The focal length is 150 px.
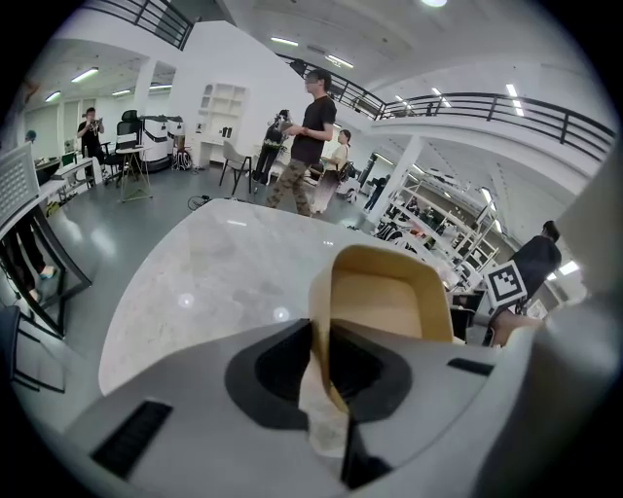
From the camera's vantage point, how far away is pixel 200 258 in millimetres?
276

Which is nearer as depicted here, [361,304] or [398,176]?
[361,304]

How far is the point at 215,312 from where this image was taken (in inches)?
8.35

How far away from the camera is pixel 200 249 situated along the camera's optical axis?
0.293 meters

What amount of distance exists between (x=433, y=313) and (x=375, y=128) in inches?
210.16

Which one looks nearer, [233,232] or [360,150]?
[233,232]

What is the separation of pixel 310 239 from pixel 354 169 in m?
4.987

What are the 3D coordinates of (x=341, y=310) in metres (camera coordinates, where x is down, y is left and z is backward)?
(0.060, -0.027, -0.134)

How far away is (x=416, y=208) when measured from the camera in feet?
9.561

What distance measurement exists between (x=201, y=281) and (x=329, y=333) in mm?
270

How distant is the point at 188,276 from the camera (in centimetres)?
23.4

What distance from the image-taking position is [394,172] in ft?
9.419

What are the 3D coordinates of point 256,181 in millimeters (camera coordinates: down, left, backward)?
(-1371, 1134, -2723)

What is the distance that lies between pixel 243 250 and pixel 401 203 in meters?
3.704

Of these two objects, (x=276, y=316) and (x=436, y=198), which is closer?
(x=276, y=316)

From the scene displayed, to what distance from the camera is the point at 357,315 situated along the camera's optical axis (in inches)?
5.48

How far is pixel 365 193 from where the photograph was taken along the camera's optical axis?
15.109 feet

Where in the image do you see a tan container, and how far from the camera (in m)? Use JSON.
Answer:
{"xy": [389, 293], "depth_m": 0.156}
